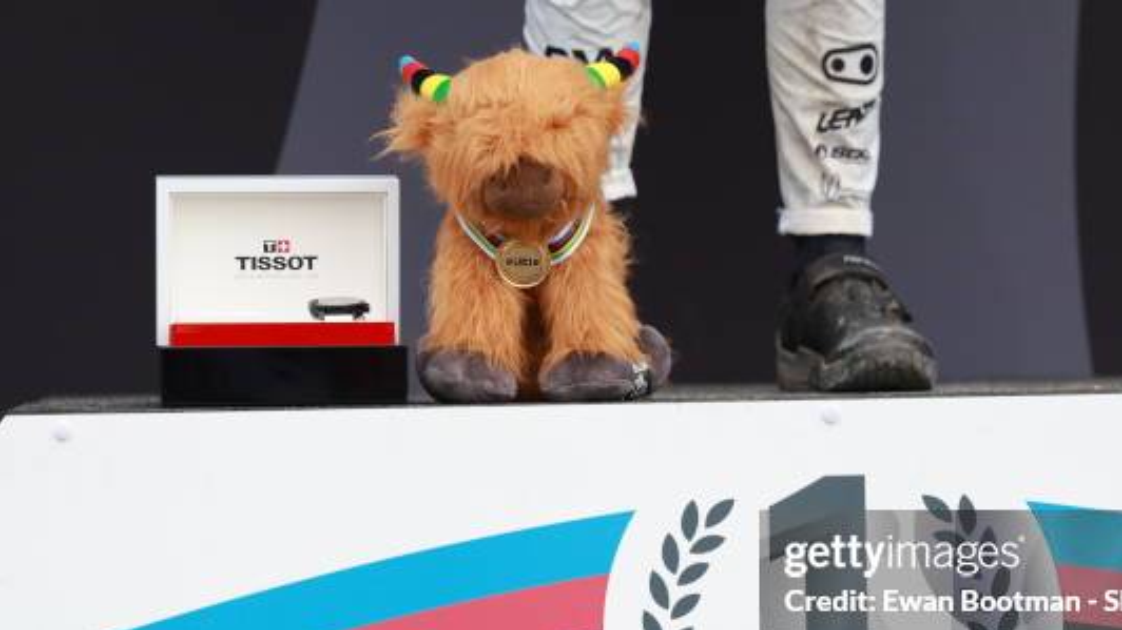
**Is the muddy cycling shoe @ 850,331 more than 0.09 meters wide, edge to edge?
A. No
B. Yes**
B

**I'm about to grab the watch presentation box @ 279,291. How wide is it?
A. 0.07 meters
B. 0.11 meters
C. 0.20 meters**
C

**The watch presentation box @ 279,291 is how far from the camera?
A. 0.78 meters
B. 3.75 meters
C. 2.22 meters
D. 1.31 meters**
C

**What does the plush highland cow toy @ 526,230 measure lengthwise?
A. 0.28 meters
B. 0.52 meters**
A

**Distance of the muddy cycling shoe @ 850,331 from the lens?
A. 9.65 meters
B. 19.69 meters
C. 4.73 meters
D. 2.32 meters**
D

